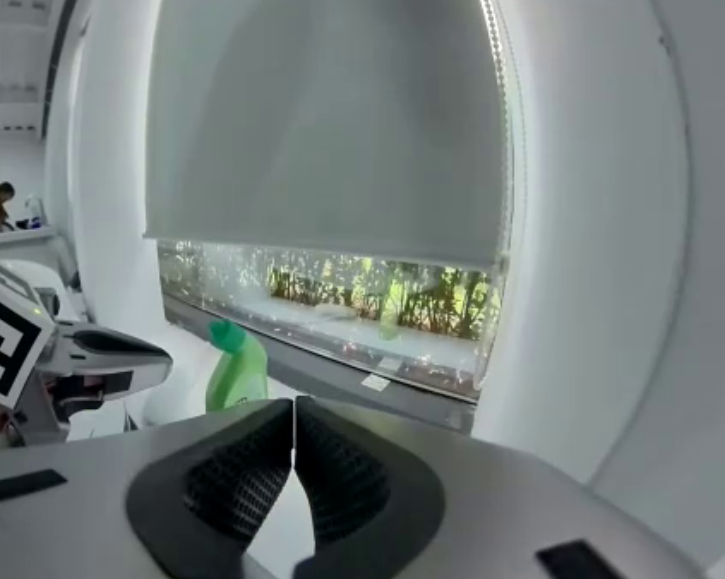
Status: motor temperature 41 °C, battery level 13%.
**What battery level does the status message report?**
13%

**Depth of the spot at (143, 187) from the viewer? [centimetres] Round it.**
Close to 52 cm.

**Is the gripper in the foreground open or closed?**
Closed, with fingertips together.

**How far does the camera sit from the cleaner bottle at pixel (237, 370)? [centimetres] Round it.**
Maybe 26 cm.

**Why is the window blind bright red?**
The window blind is not red; it is grey.

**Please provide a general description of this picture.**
A wide-angle view from a gripper shows a plastic bottle near a window with a partly lowered grey blind, with plants visible outside and another robotic device at the left.

